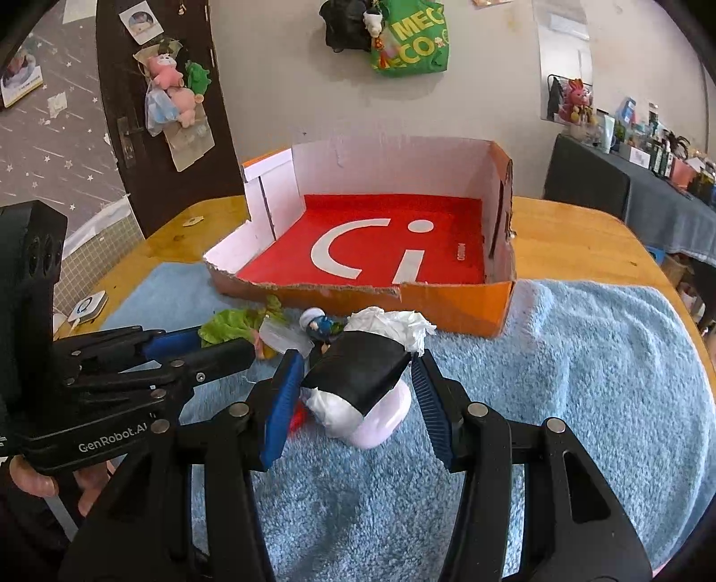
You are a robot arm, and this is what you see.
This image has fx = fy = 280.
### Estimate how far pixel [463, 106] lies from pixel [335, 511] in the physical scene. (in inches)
~55.3 in

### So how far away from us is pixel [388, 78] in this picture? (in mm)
~1029 mm

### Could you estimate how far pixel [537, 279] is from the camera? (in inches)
~9.1 in

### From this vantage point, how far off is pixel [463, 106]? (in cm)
~101.3 cm

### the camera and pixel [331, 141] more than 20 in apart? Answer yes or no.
No

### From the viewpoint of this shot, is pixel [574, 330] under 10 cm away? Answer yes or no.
No

